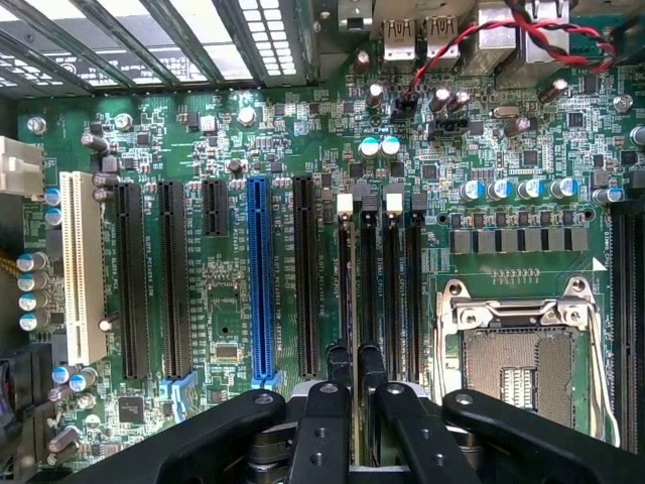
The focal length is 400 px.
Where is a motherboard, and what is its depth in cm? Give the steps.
Location: (223, 234)
Opposite edges: (28, 262), (624, 242)
Span in pixels = sqrt((624 - 28)^2 + (262 - 242)^2) = 596 px
True span: about 27.1 cm
Depth = focal length * true span / span in pixels = 400 * 27.1 / 596 = 18.2 cm
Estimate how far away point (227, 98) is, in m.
0.184
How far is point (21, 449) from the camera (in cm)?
17.1
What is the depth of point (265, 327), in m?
0.177
